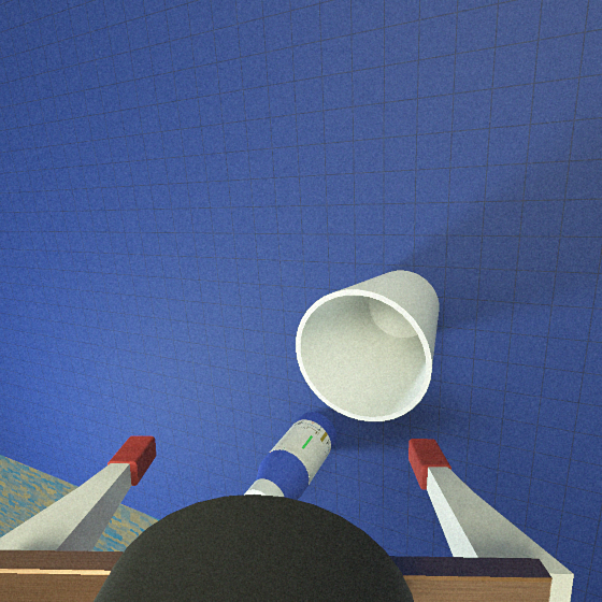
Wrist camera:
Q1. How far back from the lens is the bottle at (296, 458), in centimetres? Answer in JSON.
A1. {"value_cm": 34.6}

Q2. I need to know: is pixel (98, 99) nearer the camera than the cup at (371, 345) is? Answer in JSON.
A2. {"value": false}

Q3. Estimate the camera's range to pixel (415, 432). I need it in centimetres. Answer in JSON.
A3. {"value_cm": 36.4}

